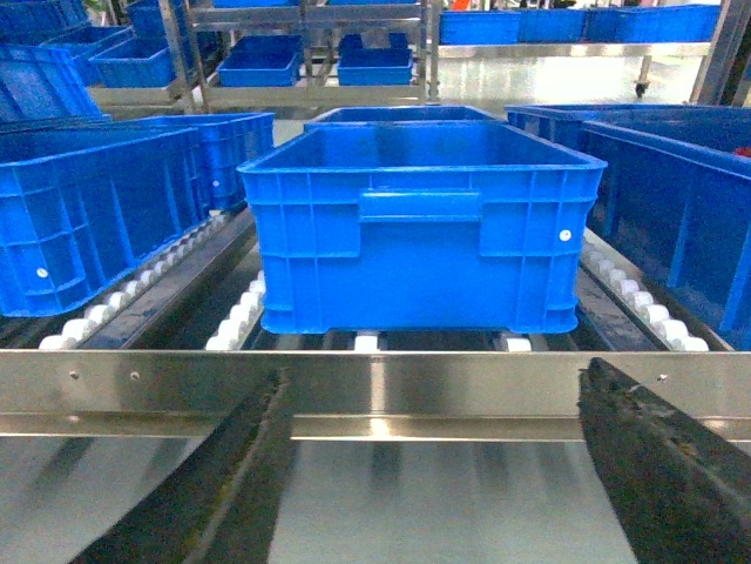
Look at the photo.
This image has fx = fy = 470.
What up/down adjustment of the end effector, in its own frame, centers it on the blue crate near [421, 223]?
down 3.3 in
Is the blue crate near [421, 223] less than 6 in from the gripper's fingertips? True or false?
false
